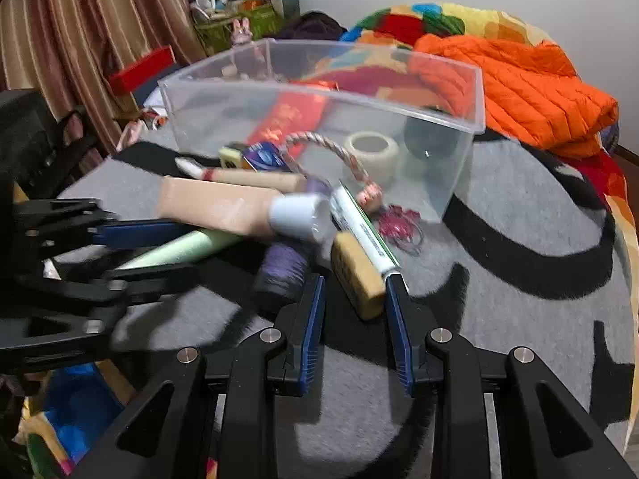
How wide should I open the fingers to get around the tape roll at (375, 149) in cm? Leave out the unit. 3.2
In three-dimensional space, how far apart are the orange quilt at (536, 99) and the tape roll at (375, 149) in cm? Leave out the unit. 41.3
Let me know the depth of the tape roll at (375, 149). Measure in cm. Leave out the unit. 15.4
